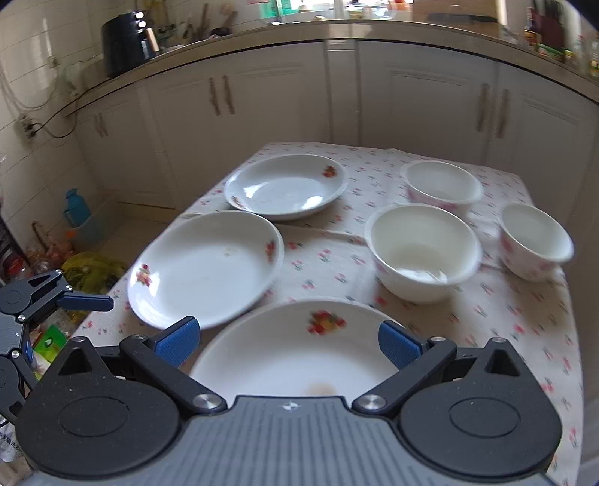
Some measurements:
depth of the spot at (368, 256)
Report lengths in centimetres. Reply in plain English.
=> Somewhere near 30.6 centimeters.
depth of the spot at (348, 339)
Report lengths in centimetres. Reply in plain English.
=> Somewhere near 22.1 centimeters.
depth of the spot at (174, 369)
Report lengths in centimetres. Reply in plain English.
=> Somewhere near 7.1 centimeters.
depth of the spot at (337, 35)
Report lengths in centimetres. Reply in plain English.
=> Somewhere near 53.1 centimeters.
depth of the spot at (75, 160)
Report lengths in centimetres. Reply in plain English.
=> Somewhere near 129.7 centimeters.
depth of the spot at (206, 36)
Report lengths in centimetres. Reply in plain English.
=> Somewhere near 106.2 centimeters.
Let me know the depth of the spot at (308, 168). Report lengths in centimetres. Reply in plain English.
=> 45.3 centimeters.
